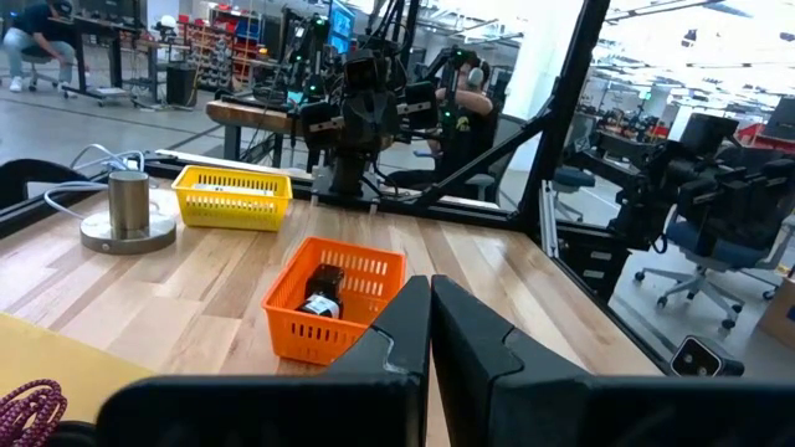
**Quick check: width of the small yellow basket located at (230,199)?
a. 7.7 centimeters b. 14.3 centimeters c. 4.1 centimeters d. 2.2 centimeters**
b. 14.3 centimeters

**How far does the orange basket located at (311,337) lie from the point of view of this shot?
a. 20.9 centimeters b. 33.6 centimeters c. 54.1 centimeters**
b. 33.6 centimeters

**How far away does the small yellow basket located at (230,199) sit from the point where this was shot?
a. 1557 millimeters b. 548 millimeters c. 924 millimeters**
b. 548 millimeters

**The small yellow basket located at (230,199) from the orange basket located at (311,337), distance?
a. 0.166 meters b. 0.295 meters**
b. 0.295 meters

